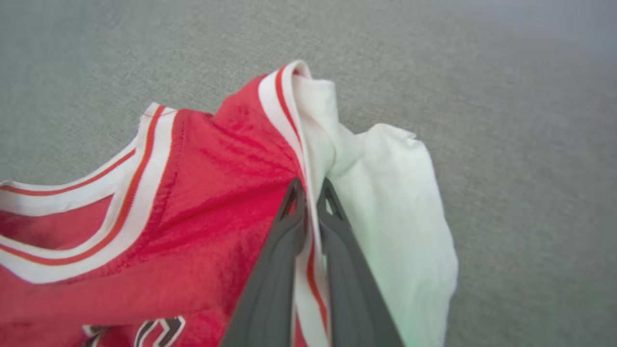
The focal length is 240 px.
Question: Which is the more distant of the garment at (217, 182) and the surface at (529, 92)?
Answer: the surface at (529, 92)

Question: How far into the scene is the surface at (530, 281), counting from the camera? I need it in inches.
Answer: ~5.1 inches

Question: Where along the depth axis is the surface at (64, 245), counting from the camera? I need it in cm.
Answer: ~14.1 centimeters

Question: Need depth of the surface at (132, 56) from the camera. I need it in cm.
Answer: ~18.3 centimeters

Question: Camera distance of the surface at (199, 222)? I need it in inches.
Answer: ~5.4 inches

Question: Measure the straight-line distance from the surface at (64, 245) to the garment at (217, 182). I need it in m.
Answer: ~0.110 meters

